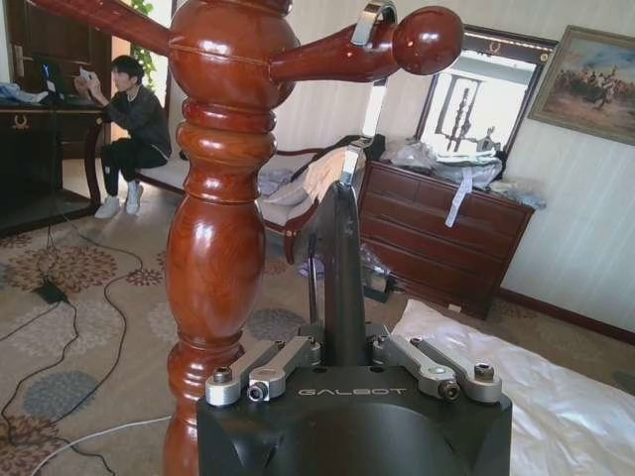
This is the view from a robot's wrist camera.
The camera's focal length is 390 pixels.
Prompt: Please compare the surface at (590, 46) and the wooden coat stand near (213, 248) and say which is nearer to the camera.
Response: The wooden coat stand near (213, 248) is the nearer one.

